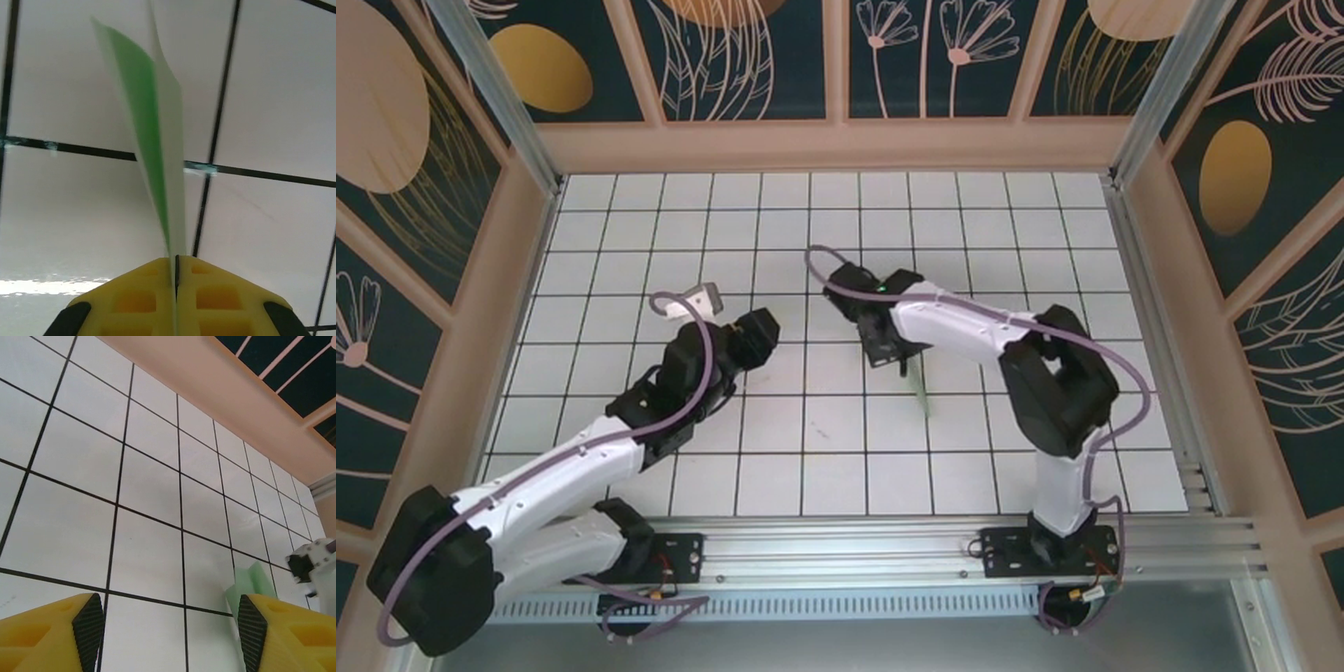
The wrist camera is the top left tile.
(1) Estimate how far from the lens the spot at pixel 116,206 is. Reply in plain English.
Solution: It's about 13.8 centimeters away.
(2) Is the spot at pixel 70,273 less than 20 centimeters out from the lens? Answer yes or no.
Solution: yes
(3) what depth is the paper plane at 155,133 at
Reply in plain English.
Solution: Roughly 13.5 centimeters.
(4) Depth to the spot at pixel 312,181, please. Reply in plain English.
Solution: Maybe 17.0 centimeters.
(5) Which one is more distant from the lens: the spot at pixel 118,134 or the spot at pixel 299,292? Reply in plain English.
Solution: The spot at pixel 299,292 sits farther back.
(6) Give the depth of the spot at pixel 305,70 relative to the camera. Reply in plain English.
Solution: Approximately 15.8 centimeters.
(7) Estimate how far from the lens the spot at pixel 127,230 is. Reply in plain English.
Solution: Around 14.1 centimeters.
